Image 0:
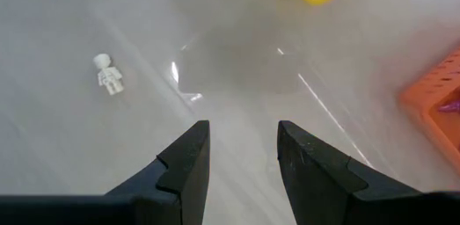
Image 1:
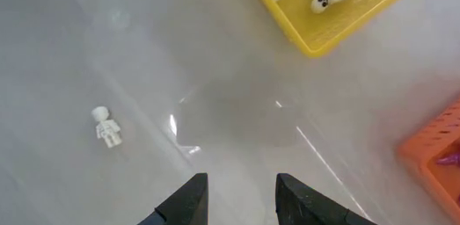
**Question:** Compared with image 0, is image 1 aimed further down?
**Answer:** no

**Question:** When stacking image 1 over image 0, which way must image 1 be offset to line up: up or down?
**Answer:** up

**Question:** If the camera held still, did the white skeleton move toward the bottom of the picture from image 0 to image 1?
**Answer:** yes

